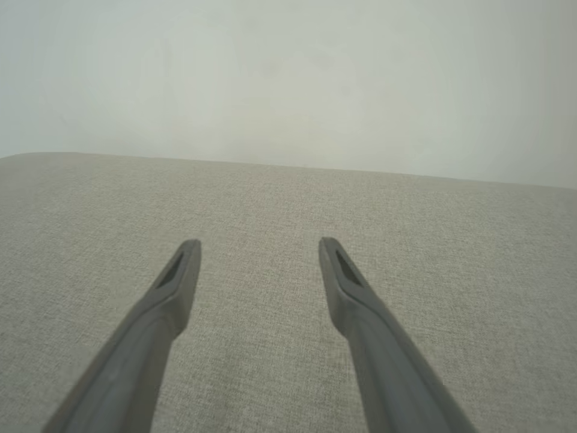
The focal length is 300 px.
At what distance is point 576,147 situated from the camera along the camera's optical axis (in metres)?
0.46

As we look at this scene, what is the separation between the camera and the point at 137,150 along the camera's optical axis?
2.078 feet

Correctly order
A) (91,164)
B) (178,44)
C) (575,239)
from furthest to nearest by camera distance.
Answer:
(178,44) → (91,164) → (575,239)

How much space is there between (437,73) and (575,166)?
0.868ft

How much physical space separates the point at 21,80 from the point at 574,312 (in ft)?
3.13

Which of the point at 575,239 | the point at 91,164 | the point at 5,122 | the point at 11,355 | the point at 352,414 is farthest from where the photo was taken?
the point at 5,122

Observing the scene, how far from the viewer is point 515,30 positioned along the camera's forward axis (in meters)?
0.42

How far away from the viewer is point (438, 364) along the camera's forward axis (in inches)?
6.14

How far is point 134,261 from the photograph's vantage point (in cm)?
22.4

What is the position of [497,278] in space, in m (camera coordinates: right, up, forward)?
(0.146, -0.043, 0.210)

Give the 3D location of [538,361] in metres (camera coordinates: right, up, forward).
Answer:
(0.137, -0.079, 0.158)

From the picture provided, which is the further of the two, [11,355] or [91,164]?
[91,164]

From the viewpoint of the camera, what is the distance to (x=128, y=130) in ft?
2.03

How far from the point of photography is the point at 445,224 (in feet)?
0.88

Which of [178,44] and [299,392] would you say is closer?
[299,392]

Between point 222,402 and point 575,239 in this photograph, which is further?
point 575,239

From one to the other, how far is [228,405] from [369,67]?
495mm

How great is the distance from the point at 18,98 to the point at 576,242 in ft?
3.24

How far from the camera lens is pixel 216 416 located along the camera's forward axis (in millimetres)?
135

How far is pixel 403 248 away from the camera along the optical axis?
0.778 ft

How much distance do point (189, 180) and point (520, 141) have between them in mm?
501

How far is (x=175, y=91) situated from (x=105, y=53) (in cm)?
15.3

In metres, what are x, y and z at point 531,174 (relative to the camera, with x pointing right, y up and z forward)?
(0.393, 0.067, 0.496)
